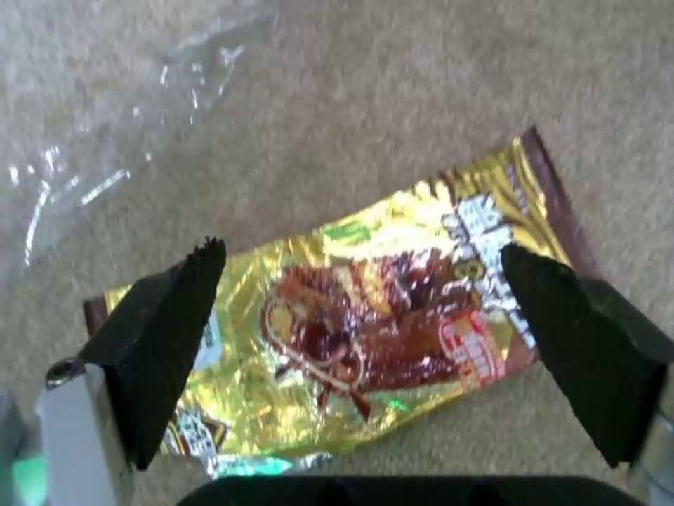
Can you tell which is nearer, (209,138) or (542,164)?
(542,164)

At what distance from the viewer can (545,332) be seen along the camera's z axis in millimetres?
100

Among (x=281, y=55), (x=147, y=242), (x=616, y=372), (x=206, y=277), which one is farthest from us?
(x=281, y=55)

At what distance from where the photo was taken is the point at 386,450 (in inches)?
5.87

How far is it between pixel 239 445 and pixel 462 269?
0.374 feet

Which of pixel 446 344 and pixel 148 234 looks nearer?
pixel 446 344

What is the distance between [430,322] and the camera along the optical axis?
0.507 ft

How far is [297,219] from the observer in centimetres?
17.9

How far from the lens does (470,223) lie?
6.29 inches

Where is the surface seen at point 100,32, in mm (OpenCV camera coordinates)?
(-150, -105, 214)

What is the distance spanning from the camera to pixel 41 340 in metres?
0.16

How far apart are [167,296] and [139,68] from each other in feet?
0.55

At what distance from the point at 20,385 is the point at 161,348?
12.8cm

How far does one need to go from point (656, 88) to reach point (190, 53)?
0.28 m

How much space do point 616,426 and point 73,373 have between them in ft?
0.38

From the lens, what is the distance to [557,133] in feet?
0.64

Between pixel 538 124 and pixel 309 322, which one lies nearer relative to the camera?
pixel 309 322

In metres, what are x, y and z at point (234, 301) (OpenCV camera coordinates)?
(-0.047, 0.016, 0.155)

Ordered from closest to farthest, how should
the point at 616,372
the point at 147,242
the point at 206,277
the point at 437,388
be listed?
the point at 616,372 → the point at 206,277 → the point at 437,388 → the point at 147,242

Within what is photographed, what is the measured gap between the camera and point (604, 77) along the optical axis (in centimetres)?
20.4

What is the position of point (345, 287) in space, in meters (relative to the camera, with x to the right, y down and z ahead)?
(0.004, 0.012, 0.159)

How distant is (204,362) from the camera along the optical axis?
0.15 metres

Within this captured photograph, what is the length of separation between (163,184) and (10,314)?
0.09m
